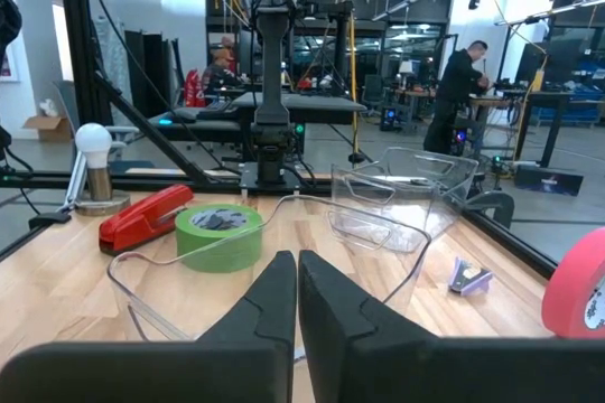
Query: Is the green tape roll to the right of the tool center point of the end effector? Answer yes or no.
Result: No
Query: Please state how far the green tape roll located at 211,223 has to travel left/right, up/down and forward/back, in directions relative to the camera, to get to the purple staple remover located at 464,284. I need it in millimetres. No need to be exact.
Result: 315mm to the right, then 71mm down, then 67mm back
